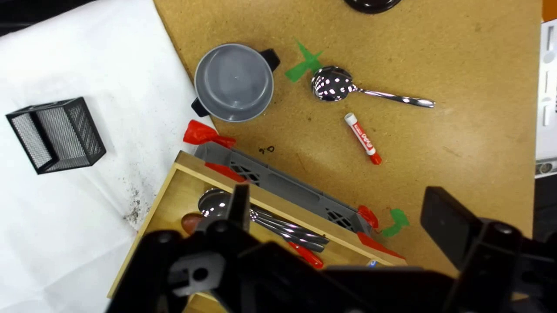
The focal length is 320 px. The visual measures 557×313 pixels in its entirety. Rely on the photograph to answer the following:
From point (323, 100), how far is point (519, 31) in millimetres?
352

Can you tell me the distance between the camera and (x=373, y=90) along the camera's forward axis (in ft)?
1.889

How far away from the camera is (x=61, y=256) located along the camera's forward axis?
0.682 metres

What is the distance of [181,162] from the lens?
1.486 ft

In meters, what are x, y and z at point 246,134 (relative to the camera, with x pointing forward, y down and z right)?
(0.595, -0.045, -0.059)

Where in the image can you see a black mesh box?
(57, 134)

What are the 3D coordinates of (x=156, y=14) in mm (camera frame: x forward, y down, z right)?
(502, -226, -191)

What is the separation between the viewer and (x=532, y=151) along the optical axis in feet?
2.114

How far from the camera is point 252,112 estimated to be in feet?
1.769

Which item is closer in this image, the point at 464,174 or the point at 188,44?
the point at 188,44

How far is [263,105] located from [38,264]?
0.610m

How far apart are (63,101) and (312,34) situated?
434 mm

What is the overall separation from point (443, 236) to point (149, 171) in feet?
1.871

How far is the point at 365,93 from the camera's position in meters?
0.567

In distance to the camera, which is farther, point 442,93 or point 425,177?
point 425,177

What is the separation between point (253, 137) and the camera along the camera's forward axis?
0.599m

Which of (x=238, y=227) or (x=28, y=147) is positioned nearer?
(x=238, y=227)

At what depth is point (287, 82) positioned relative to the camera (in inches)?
22.12
